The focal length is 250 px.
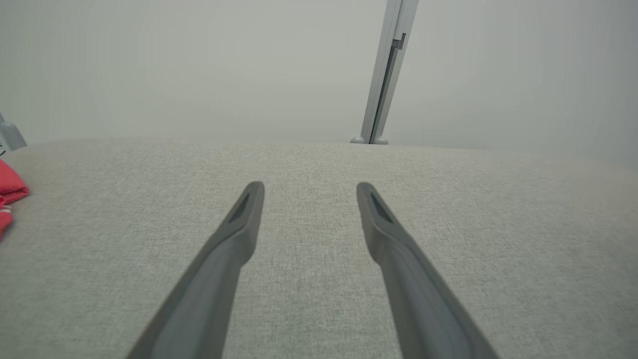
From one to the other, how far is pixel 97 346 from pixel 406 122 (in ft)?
2.341

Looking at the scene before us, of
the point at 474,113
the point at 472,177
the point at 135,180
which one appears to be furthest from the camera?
the point at 474,113

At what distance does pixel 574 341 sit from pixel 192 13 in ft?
2.389

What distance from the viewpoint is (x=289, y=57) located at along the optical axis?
57.3 centimetres

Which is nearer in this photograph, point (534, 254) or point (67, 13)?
point (534, 254)

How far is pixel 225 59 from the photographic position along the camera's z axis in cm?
56.7

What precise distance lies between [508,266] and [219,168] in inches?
11.97

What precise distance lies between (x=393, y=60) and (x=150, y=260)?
0.626 metres

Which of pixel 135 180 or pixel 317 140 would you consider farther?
pixel 317 140

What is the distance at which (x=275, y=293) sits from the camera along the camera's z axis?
0.166 m

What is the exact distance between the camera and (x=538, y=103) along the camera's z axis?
662 millimetres

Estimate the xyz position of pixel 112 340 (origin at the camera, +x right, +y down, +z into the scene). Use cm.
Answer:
(-12.1, 10.0, 13.6)

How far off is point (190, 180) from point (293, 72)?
0.419 metres

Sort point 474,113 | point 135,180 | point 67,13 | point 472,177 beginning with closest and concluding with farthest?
point 135,180 < point 472,177 < point 67,13 < point 474,113

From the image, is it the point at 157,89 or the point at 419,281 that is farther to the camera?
the point at 157,89

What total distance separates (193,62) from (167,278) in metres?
0.551

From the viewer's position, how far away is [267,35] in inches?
21.41

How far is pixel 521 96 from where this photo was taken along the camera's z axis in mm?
649

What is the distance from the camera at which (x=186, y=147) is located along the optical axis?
0.338 m

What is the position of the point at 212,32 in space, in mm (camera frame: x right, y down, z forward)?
(-236, -310, 533)

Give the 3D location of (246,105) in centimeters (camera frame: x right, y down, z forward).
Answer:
(-18.5, -17.1, 63.3)

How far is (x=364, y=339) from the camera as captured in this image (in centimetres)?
14.7

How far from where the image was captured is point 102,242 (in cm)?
19.1
